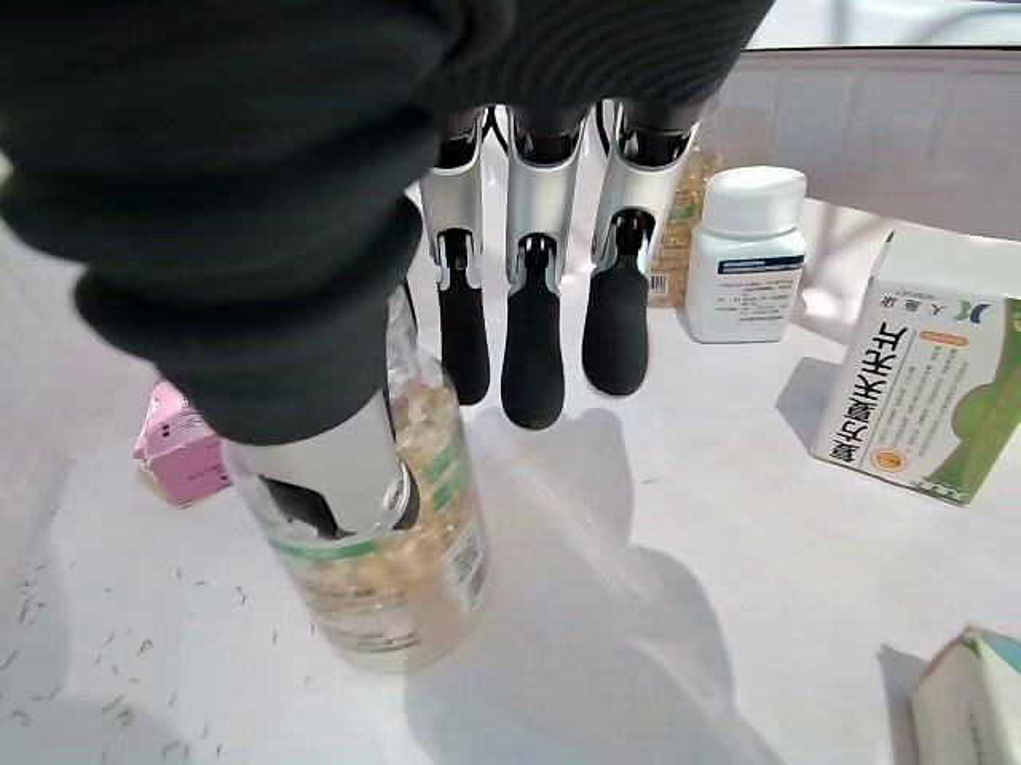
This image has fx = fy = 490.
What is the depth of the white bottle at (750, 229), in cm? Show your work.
Real size ≈ 7.4 cm
Opposite edges: (737, 342), (758, 167)
Size in pixels = sqrt((758 - 737)^2 + (342 - 167)^2) = 176 px
Depth = focal length * real size / size in pixels = 490 * 7.4 / 176 = 20.6 cm
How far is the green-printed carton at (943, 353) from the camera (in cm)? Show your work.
Real size ≈ 7.3 cm
Opposite edges: (899, 484), (981, 243)
Size in pixels = sqrt((981 - 899)^2 + (484 - 243)^2) = 255 px
Depth = focal length * real size / size in pixels = 490 * 7.3 / 255 = 14.0 cm
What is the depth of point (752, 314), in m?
0.21
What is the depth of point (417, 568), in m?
0.12
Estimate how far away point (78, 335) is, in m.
0.21
